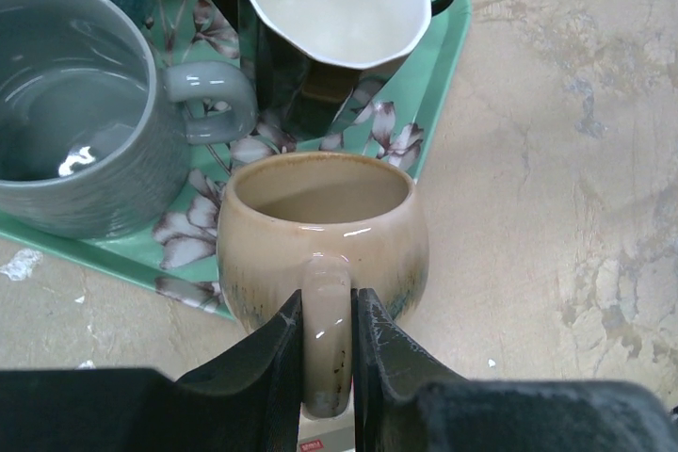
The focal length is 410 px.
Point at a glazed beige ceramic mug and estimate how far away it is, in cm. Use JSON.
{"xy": [324, 233], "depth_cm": 14.8}
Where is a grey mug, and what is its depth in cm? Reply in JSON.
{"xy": [77, 131], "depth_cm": 22.6}
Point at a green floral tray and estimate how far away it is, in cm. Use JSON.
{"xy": [160, 258], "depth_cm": 23.0}
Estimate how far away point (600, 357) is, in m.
0.318
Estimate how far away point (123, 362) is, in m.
0.219
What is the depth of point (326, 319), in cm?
12.3
